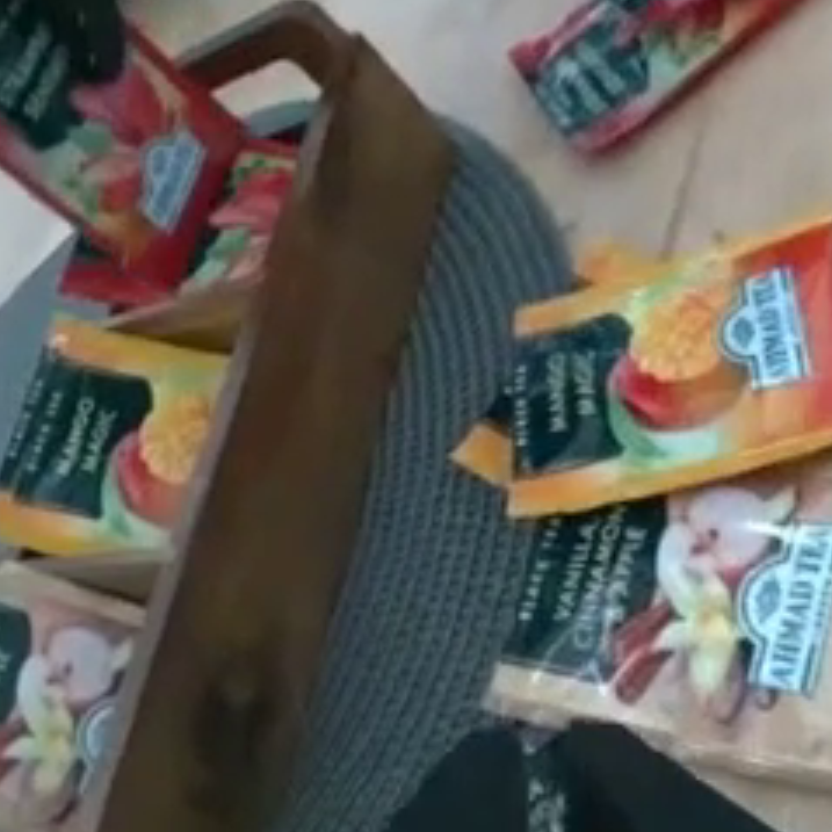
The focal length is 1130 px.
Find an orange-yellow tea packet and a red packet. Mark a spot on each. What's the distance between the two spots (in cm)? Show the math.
Orange-yellow tea packet: pixel (120, 402), depth ~ 31.2 cm
Red packet: pixel (120, 147), depth ~ 30.9 cm
Gap in the image plane ~ 7.0 cm
Depth gap = 31.2 - 30.9 = 0.3 cm
Distance = sqrt(gap in the image plane**2 + depth gap**2) = sqrt(7.0**2 + 0.3**2) = 7.0 cm
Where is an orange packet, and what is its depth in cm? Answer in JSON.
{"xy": [691, 381], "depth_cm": 23.5}
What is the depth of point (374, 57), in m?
0.312
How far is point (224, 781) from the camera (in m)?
0.263
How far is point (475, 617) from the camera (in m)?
0.263
